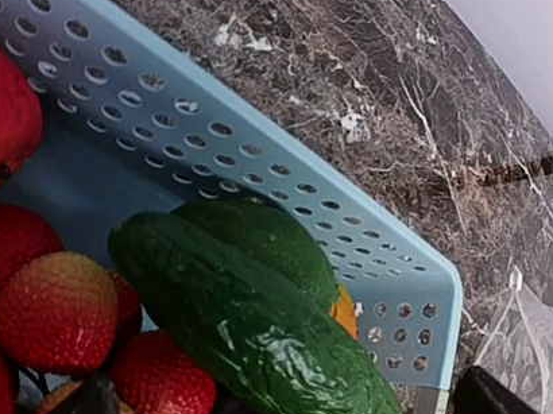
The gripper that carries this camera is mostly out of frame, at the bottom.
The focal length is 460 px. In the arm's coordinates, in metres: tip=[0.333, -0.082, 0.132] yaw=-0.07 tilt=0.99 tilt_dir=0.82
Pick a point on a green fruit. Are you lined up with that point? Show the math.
Green fruit: pixel (236, 314)
Where the gripper would land if lowered vertically: (173, 369)
Gap right in the picture ≈ 0.007 m
Gap up in the picture ≈ 0.019 m
Picture right, in the arm's axes = (cos(yaw), sin(yaw)) = (cos(-0.07), sin(-0.07)) = (0.998, -0.070)
Picture up, in the arm's axes = (-sin(yaw), cos(yaw)) = (0.070, 0.998)
Move = gap right × picture right + gap up × picture up = 0.007 × (0.998, -0.070) + 0.019 × (0.070, 0.998) = (0.008, 0.018) m
New position = tip + move = (0.333, -0.082) + (0.008, 0.018) = (0.341, -0.064) m
Distance to move = √(0.008² + 0.018²) = 0.01970 m
Lined up (within 0.02 m)? 0.01970 < 0.02, so yes
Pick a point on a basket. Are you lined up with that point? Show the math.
Basket: pixel (146, 131)
Where the gripper would land if lowered vertically: (173, 369)
Gap right in the picture ≈ 0.004 m
Gap up in the picture ≈ 0.085 m
Picture right, in the arm's axes = (cos(yaw), sin(yaw)) = (cos(-0.07), sin(-0.07)) = (0.998, -0.070)
Picture up, in the arm's axes = (-sin(yaw), cos(yaw)) = (0.070, 0.998)
Move = gap right × picture right + gap up × picture up = 0.004 × (0.998, -0.070) + 0.085 × (0.070, 0.998) = (0.010, 0.085) m
New position = tip + move = (0.333, -0.082) + (0.010, 0.085) = (0.343, 0.003) m
Distance to move = √(0.010² + 0.085²) = 0.086 m
Lined up (within 0.02 m)? 0.086 ≥ 0.02, so no
